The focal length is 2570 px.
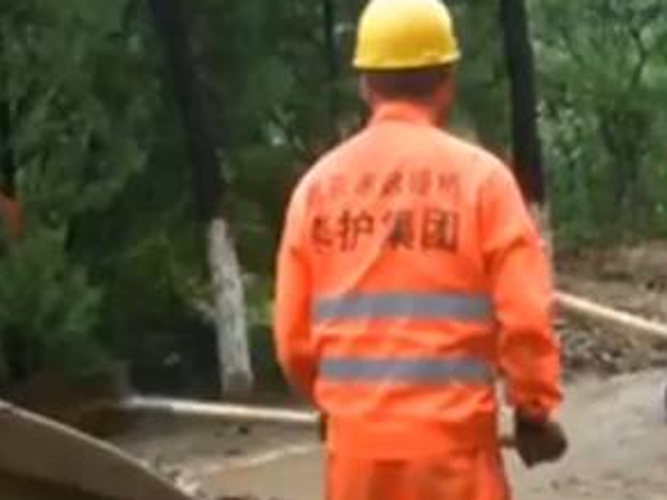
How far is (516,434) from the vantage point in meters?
5.35

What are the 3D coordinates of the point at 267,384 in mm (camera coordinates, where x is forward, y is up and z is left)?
(15015, -780, 386)

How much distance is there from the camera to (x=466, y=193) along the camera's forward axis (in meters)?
5.21

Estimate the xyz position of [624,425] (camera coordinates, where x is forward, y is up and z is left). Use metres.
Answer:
(12.72, -0.87, -1.44)

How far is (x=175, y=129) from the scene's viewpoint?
14911mm

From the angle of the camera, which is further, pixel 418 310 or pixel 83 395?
pixel 83 395

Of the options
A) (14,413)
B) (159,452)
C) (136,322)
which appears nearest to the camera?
(14,413)

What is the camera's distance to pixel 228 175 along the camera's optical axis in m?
15.1

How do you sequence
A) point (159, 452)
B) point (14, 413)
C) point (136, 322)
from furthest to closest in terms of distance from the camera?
point (136, 322) → point (159, 452) → point (14, 413)

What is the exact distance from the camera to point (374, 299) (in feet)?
17.2

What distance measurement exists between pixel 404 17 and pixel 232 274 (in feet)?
29.7

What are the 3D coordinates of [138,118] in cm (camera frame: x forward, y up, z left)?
(1464, 75, 110)

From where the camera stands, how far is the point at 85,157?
14.1 meters

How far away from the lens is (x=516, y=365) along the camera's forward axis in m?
5.12

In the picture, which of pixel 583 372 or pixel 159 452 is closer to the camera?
pixel 159 452

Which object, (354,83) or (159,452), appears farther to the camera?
(354,83)

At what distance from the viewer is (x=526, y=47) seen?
54.5 feet

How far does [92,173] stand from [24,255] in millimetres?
969

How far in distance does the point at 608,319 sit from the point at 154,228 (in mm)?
8254

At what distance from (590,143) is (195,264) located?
30.4ft

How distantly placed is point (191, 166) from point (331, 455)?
30.8 feet

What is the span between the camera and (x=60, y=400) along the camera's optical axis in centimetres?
1347

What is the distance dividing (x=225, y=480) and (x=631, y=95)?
12.3 meters
